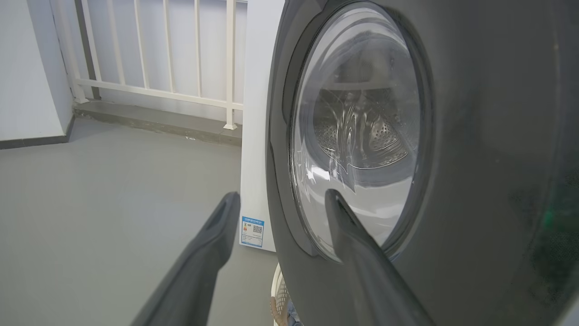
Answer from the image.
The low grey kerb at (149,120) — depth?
130.4 cm

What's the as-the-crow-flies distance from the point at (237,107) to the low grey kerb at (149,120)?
54.9 cm

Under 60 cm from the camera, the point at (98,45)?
No

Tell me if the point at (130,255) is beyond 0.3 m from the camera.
Yes

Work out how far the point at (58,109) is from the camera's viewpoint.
102.5 cm

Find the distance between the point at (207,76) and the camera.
121.3 cm

